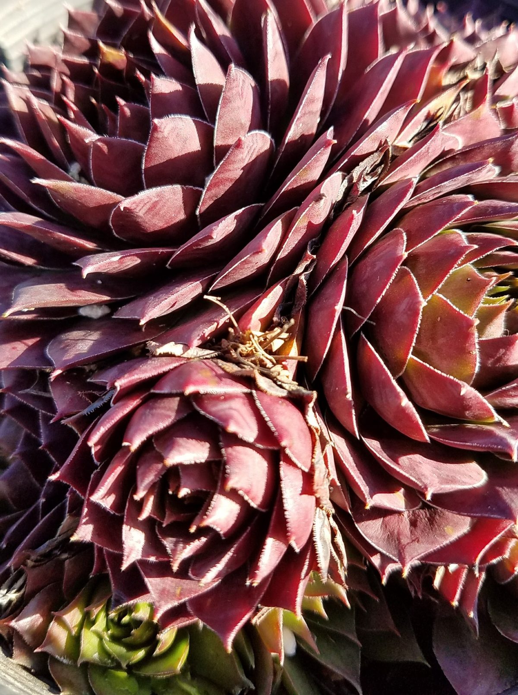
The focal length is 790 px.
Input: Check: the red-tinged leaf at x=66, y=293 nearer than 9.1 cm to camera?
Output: No.
